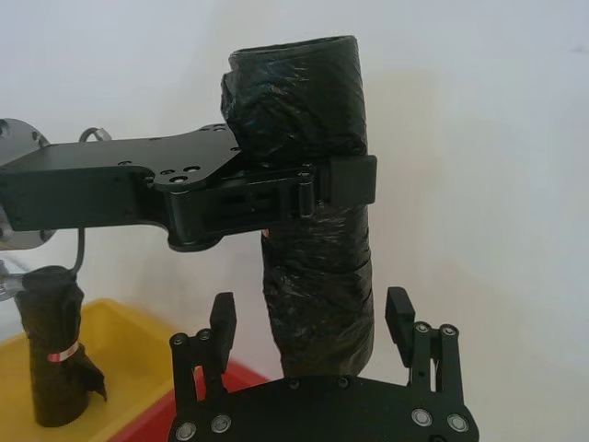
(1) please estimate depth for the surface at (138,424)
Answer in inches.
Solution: 11.8
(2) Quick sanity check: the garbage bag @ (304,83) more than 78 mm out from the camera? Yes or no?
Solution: yes
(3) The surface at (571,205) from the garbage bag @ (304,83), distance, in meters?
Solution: 0.181
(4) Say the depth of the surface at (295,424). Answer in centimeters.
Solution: 9.8
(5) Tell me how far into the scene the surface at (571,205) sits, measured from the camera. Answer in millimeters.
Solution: 206
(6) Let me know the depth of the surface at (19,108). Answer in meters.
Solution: 0.494
